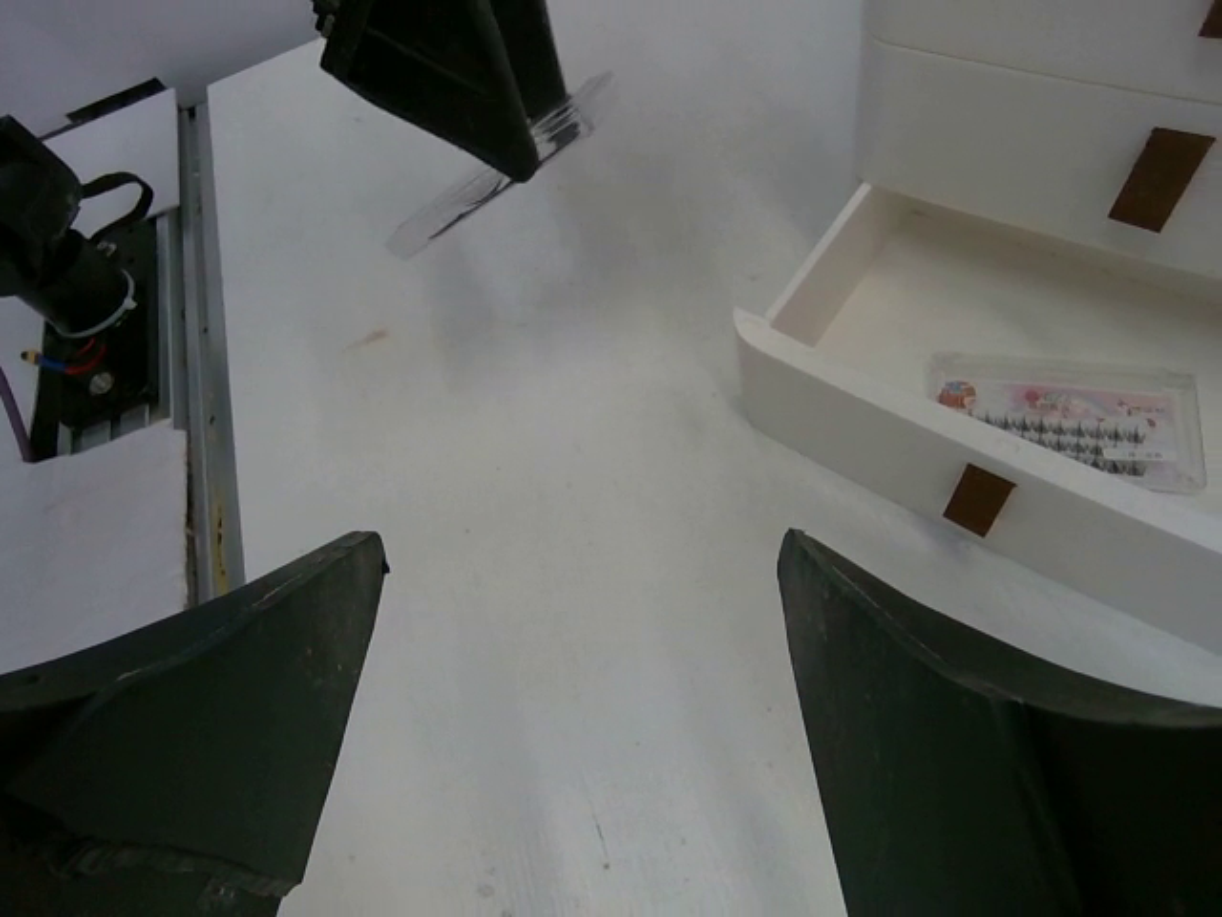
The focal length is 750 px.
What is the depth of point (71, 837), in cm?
6.6
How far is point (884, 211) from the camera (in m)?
0.415
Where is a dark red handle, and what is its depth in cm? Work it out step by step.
Position in the image: (978, 501)
Edge pixels: (956, 489), (998, 510)
Apparent size = √((998 - 956)² + (510 - 489)²) = 47 px
Real size ≈ 1.9 cm
Distance = focal length · real size / apparent size = 750 · 1.9 / 47 = 30.3 cm
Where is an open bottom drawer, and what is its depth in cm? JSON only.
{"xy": [841, 409], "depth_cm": 34.1}
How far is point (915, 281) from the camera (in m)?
0.431
